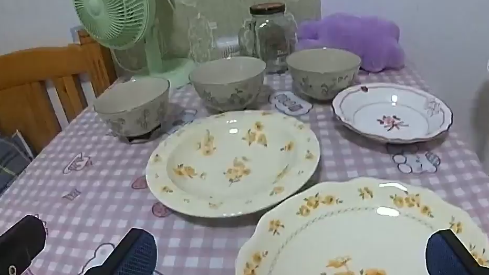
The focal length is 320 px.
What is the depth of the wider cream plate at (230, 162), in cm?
37.1
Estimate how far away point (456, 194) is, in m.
0.336
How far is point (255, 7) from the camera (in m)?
0.609
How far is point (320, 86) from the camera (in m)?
0.496
